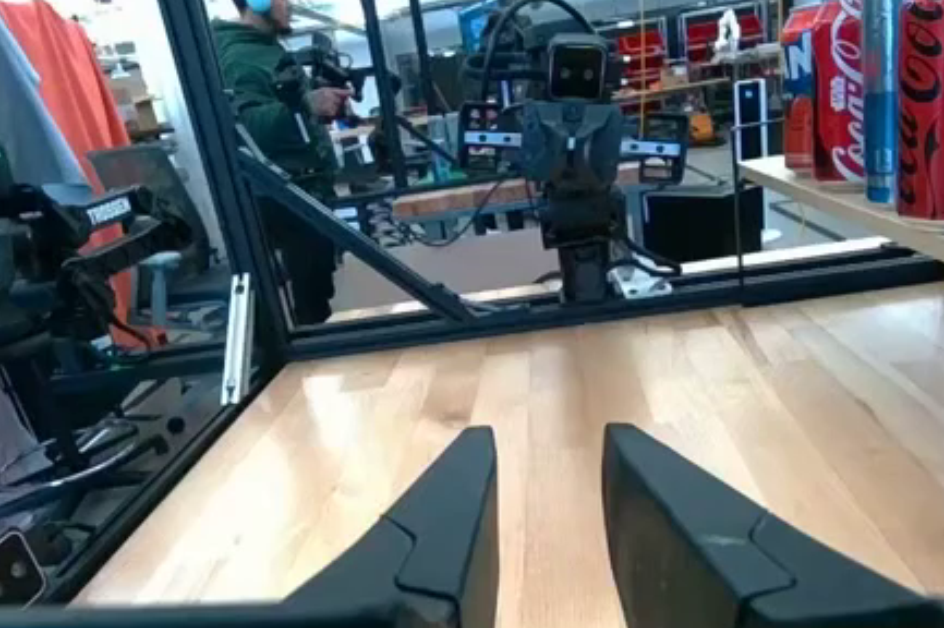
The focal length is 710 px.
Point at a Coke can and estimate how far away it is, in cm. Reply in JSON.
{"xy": [796, 31], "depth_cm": 50.0}
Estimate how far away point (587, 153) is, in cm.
52.7
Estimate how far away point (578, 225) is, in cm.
72.4
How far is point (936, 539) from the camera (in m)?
0.355
